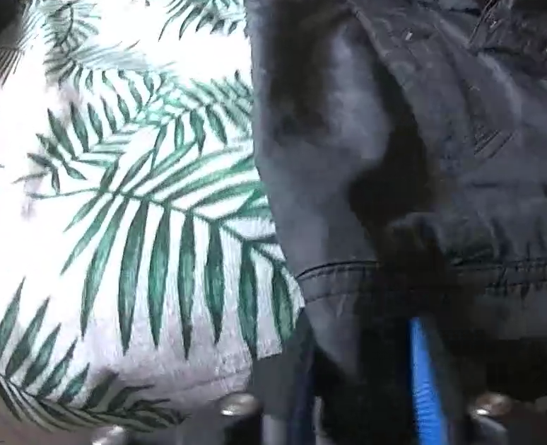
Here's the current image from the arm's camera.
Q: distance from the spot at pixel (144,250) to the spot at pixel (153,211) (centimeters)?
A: 2 centimeters.
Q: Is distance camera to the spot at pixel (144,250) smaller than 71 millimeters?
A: No.
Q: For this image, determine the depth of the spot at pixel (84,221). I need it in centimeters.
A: 17 centimeters.
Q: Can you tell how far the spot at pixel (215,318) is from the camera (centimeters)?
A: 14 centimeters.
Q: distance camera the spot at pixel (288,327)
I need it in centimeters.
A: 14 centimeters.
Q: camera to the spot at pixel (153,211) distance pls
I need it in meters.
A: 0.17 meters.
